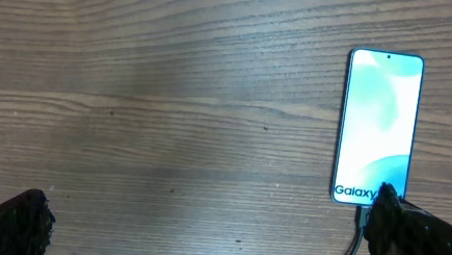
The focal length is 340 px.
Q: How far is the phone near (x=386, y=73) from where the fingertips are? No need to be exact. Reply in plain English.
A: From the fingertips, the distance to the phone comes to 30cm.
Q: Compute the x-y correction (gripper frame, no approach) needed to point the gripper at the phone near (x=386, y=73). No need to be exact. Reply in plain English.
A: To line the gripper up with the phone near (x=386, y=73) in its own frame, it should move 17cm to the right and 6cm down.
